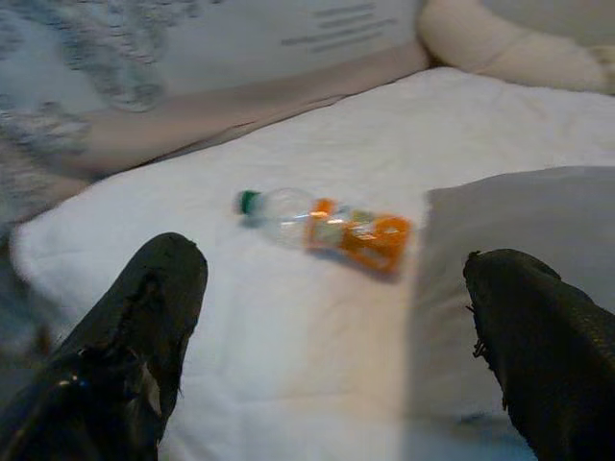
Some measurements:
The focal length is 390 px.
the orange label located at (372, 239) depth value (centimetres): 36
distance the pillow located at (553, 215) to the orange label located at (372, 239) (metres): 0.15
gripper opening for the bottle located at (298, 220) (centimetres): 5
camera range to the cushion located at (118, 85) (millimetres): 516
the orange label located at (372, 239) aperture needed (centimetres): 5
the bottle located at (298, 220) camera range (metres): 0.42
